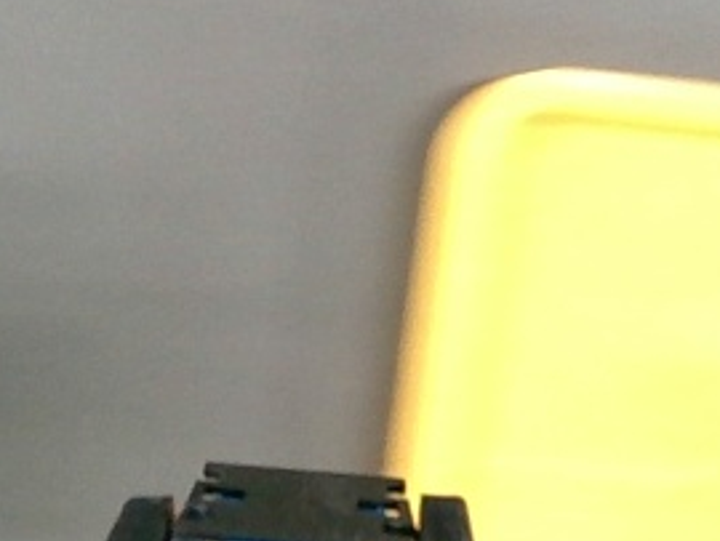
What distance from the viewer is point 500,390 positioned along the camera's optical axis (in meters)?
0.433

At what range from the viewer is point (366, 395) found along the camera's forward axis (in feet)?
1.417

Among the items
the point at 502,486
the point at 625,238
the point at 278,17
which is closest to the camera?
the point at 278,17

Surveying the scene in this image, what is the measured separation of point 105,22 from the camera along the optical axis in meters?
0.382

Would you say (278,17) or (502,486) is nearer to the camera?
(278,17)

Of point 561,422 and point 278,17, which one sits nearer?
point 278,17

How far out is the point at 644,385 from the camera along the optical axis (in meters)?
0.438

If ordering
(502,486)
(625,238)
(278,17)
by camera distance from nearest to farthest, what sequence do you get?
(278,17) < (625,238) < (502,486)

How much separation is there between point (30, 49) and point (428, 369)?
0.648 feet

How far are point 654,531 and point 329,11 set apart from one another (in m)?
0.264

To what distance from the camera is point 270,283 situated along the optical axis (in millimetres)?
415

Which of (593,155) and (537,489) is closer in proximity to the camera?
(593,155)

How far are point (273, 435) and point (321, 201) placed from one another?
10.2 cm

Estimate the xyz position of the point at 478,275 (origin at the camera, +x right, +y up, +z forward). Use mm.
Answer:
(47, -2, 416)

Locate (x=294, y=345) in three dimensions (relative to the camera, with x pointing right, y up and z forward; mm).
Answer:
(-27, -30, 423)

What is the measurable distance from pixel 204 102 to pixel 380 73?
0.225 ft

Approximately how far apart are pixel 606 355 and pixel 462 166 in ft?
0.373

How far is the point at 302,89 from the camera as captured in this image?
0.393 m

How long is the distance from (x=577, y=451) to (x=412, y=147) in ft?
0.491

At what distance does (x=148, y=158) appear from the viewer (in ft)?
1.305

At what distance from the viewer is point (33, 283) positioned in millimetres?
410

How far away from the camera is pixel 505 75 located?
1.301 feet

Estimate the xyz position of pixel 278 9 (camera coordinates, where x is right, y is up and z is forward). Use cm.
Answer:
(-3.1, 9.9, 38.4)
